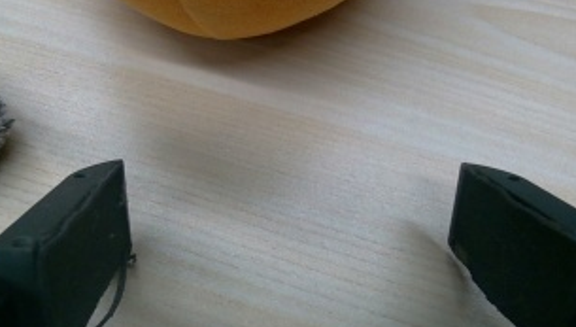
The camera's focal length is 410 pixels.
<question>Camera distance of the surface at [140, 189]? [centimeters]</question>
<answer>10.8 centimeters</answer>
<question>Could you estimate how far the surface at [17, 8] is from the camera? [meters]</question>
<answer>0.134 meters</answer>
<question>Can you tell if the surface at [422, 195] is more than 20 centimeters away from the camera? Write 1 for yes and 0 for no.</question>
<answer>0</answer>
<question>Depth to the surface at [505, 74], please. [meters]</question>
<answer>0.139 meters</answer>
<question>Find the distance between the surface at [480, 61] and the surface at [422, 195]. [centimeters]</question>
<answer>5.7 centimeters</answer>
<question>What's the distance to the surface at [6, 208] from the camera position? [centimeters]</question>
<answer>10.1 centimeters</answer>
